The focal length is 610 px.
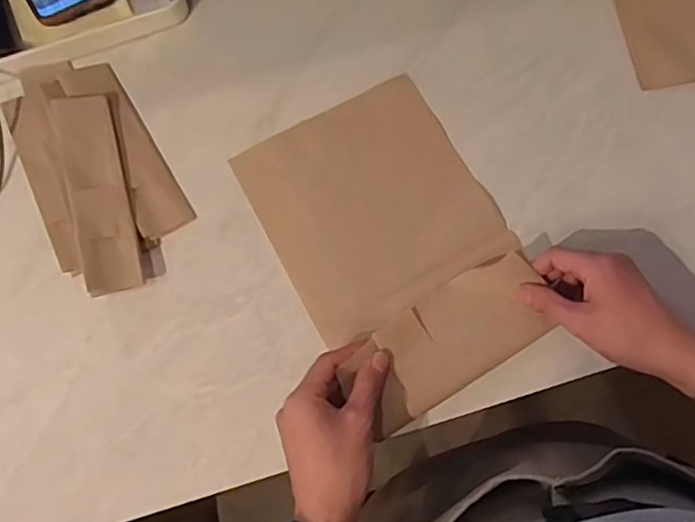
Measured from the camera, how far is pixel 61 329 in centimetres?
57.8

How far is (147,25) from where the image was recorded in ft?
2.14

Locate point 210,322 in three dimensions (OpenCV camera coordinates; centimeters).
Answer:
(-12.5, 5.7, 57.3)

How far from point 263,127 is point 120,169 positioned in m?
0.14

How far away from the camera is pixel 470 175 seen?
0.59m

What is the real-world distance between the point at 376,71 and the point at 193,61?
18.9 centimetres

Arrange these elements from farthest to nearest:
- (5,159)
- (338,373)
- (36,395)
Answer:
1. (5,159)
2. (36,395)
3. (338,373)

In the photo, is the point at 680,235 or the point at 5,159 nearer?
the point at 680,235

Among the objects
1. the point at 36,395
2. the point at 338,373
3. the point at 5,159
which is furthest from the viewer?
the point at 5,159

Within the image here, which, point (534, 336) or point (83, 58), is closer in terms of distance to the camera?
point (534, 336)

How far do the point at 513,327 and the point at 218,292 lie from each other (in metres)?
0.27

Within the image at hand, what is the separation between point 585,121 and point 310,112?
0.905ft

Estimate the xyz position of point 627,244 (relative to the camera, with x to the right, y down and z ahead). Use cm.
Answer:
(26.3, -1.6, 55.4)

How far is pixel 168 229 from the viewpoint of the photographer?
1.952 ft

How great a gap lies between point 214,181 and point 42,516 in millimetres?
330

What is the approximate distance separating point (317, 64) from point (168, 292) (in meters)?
0.27

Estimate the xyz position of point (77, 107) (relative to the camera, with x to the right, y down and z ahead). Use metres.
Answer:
(-0.263, -0.150, 0.623)

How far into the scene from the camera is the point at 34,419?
0.56 m

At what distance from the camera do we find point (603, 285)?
0.46 metres

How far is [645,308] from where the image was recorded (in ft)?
1.48

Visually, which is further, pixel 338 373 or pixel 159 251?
pixel 159 251

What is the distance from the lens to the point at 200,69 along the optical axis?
641 millimetres

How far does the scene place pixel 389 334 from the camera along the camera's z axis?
1.706 feet
